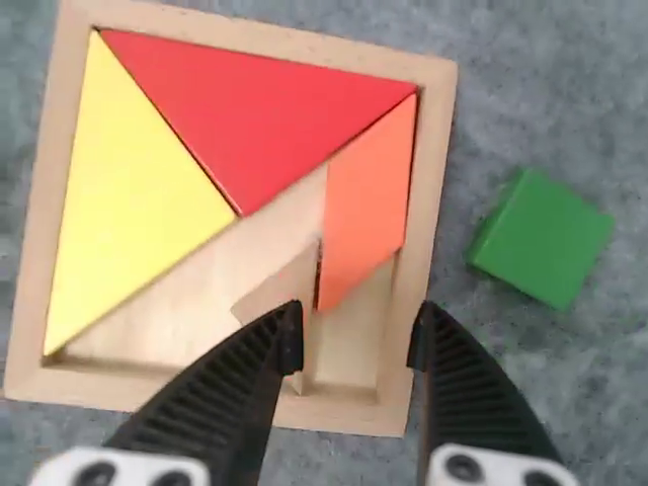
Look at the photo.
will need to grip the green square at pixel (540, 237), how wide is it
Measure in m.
approximately 0.04 m

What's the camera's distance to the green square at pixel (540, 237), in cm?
approximately 15 cm

